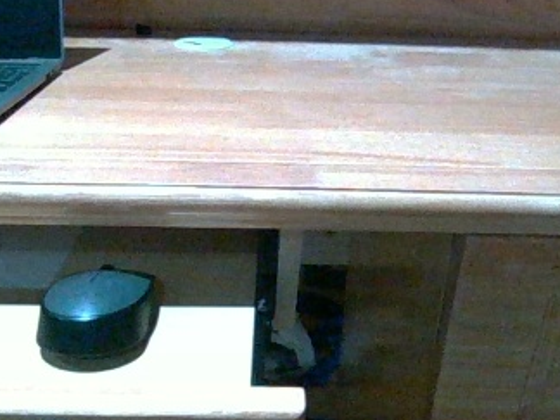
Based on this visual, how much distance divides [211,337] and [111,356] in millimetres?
59

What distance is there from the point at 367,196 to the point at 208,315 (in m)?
0.12

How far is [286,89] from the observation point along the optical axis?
0.62 m

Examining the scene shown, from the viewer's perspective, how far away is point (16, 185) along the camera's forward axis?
391 millimetres

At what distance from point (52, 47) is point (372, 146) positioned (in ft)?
1.15

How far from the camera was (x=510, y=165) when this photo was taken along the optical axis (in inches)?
17.51

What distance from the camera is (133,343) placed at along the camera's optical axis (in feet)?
1.21

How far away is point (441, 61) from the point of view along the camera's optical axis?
0.74 m

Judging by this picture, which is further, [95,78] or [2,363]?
[95,78]

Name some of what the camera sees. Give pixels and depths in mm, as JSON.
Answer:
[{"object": "mouse", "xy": [99, 315], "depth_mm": 354}]

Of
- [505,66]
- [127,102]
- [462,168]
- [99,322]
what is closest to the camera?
[99,322]

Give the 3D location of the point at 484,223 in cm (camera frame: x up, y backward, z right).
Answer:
(-0.8, -39.6, 11.7)

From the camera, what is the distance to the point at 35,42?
65.8 centimetres

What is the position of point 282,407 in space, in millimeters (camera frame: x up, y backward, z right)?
(-83, -283, 1)

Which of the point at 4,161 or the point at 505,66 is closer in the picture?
the point at 4,161

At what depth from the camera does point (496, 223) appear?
1.300 ft

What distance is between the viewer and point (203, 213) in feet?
1.29

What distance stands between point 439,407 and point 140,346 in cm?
21.4
